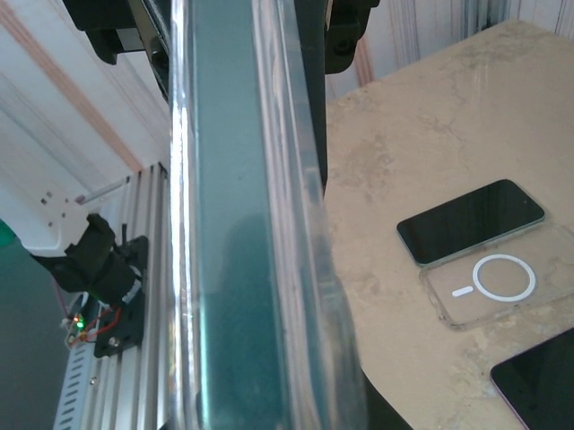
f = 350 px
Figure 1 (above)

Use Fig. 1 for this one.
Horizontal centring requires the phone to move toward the left.
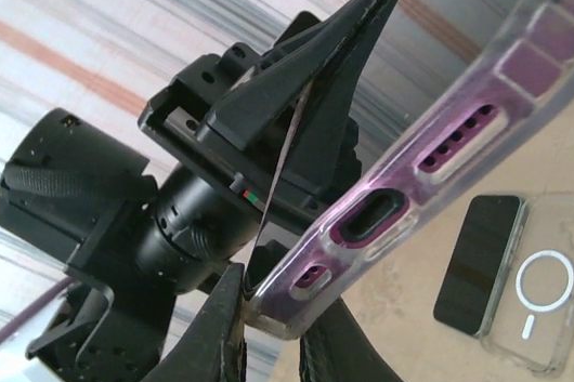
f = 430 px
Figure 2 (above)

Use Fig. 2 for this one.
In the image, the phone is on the right.
